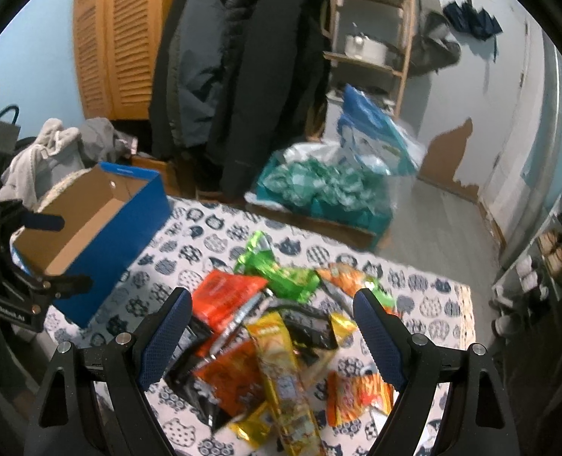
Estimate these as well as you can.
Work out how far point (365,59) is from the camera's viewpoint.
around 57.0 cm
Give the pixel coordinates of a blue bag.
(370,134)
What's the range from the camera to the long yellow packet?
around 20.3 cm
Locate any box with one point.
(123,241)
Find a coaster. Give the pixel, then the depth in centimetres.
coaster not visible
